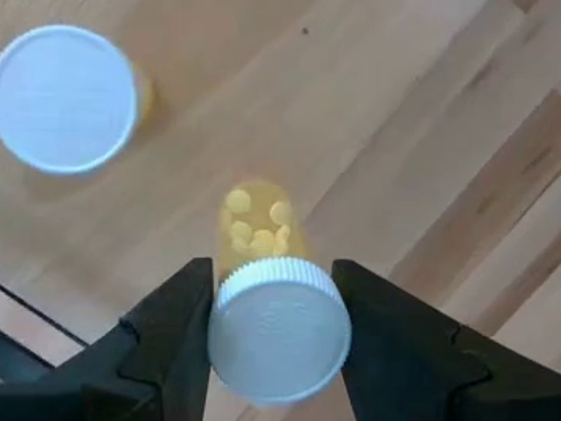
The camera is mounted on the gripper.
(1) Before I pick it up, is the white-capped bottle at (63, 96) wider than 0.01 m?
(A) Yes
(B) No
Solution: (A) Yes
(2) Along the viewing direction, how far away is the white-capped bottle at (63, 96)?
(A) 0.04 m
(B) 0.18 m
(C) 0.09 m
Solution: (C) 0.09 m
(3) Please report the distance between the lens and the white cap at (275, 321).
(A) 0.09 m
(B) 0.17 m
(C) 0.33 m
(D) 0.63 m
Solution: (A) 0.09 m
